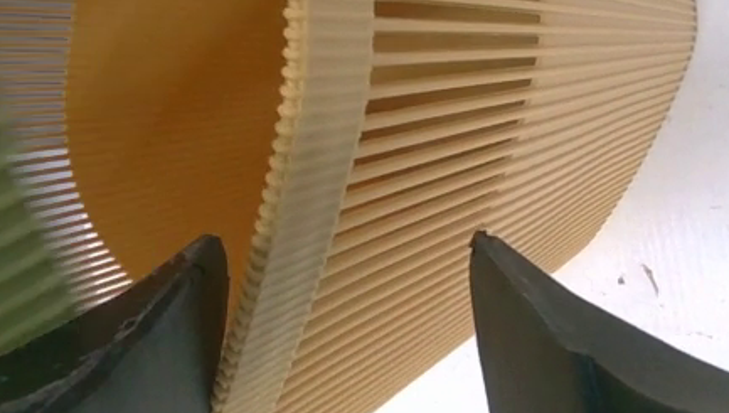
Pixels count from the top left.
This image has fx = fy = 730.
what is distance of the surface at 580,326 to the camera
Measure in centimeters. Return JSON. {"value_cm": 9.7}
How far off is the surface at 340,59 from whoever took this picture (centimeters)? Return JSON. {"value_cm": 10.8}
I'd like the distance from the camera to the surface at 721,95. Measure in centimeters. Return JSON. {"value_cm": 34.4}
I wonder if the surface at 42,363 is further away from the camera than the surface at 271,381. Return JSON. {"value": false}
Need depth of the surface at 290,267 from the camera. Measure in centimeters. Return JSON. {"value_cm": 12.1}
